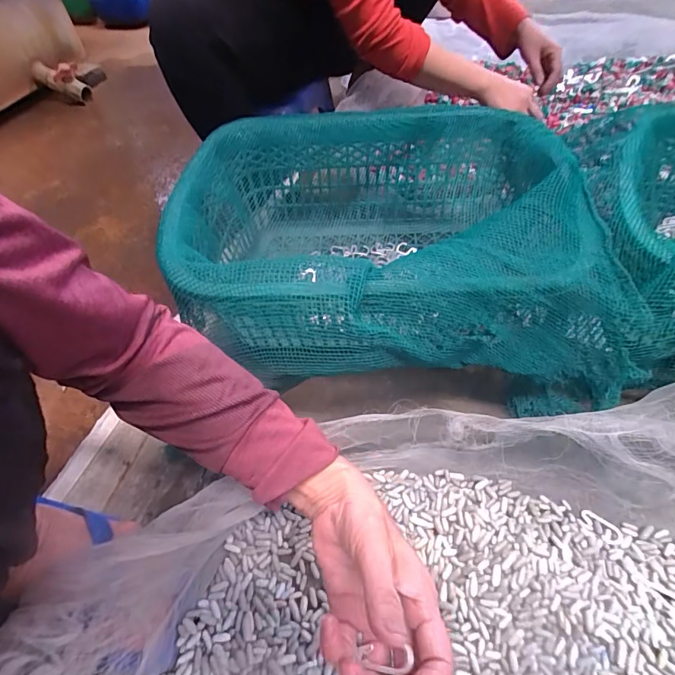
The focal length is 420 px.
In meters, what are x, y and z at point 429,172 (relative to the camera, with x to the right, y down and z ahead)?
(0.140, -0.253, 0.649)

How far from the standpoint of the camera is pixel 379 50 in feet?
2.333

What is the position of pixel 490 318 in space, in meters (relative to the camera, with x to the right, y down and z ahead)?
(0.146, -0.018, 0.404)

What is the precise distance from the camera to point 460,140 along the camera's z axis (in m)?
0.605

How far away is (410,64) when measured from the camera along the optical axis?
0.712m

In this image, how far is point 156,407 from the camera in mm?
314

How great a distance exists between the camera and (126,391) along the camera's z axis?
304 millimetres

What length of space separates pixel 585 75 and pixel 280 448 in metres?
1.150

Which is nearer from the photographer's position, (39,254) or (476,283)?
(39,254)

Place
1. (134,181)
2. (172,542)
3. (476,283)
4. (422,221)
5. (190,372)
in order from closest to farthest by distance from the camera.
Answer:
(190,372)
(172,542)
(476,283)
(422,221)
(134,181)

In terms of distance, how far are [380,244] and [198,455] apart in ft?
1.542

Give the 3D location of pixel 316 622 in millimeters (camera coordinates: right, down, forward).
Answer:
(-18, 252, 374)

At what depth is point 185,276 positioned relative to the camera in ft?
1.351

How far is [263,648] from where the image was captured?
0.355m

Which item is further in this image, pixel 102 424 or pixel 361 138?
pixel 361 138

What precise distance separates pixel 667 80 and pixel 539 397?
98.8 centimetres

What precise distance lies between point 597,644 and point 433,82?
80.3cm

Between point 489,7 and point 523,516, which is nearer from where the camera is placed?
point 523,516

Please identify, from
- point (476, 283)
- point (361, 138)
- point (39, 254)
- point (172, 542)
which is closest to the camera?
point (39, 254)

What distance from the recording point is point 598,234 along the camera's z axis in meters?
0.428

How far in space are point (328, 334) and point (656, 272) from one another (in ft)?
1.046

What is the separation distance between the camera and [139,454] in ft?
1.607

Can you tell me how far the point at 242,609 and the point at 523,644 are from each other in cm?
23.7
